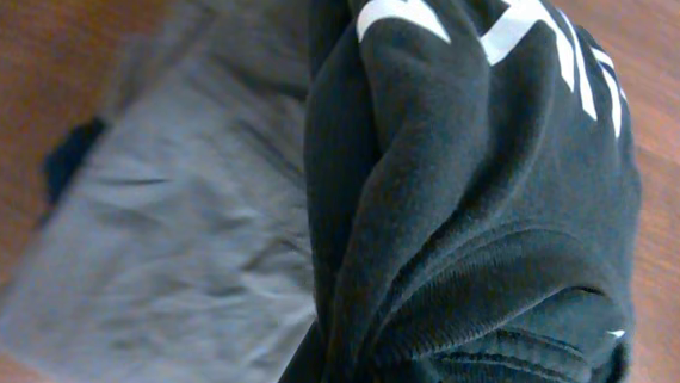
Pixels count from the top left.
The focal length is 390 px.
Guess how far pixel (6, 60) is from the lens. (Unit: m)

0.285 metres.

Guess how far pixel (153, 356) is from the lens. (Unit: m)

0.220 metres.

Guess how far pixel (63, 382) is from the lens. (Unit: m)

0.213 metres.

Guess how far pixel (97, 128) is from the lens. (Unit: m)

0.241 metres.

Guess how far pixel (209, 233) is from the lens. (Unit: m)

0.237 metres.

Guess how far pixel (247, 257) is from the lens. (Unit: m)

0.239 metres.

